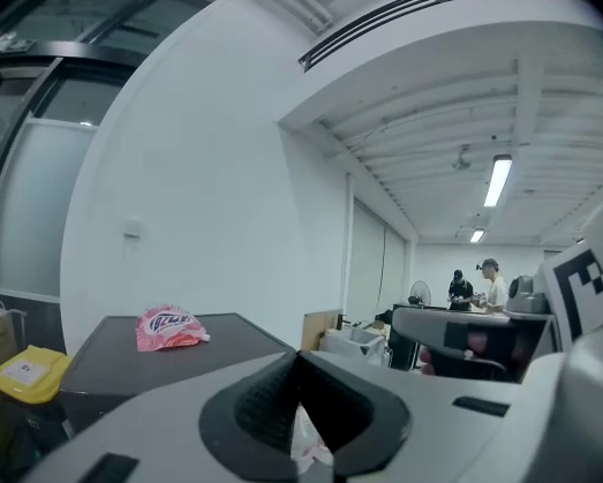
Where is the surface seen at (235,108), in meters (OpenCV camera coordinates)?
(-0.476, -1.013, 1.119)

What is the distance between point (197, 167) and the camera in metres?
0.938

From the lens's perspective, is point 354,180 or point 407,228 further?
point 407,228

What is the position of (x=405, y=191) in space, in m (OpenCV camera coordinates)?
(1.749, -0.869, 2.716)

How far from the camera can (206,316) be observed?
0.680 meters

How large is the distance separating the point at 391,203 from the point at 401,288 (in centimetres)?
249.7

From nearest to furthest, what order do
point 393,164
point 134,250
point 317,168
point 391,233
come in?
point 134,250, point 317,168, point 393,164, point 391,233

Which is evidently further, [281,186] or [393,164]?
[393,164]

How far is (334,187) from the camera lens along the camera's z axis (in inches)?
76.00

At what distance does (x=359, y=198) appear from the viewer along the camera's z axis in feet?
8.750

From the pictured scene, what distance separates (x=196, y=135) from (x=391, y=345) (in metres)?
3.139

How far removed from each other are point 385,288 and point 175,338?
146.87 inches

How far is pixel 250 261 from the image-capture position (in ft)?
3.825

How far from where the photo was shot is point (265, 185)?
1.284 metres

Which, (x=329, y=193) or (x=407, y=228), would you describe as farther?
(x=407, y=228)

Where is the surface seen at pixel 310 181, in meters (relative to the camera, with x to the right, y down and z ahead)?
(0.090, -0.575, 1.643)

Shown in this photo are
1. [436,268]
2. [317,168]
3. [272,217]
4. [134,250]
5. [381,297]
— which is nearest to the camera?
[134,250]

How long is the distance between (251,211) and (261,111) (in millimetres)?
882

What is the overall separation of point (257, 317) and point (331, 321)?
915 millimetres

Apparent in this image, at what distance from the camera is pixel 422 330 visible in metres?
0.108

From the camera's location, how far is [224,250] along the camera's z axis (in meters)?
1.038

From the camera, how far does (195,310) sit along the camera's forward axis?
880 mm

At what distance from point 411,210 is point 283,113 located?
3140mm
